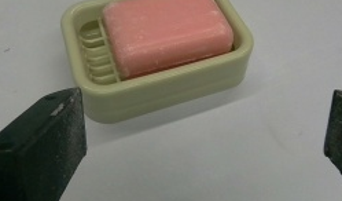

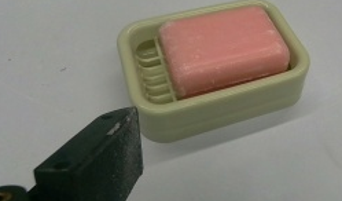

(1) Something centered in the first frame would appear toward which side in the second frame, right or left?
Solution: right
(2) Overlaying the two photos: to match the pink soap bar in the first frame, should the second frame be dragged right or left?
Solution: left
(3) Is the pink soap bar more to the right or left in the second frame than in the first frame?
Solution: right
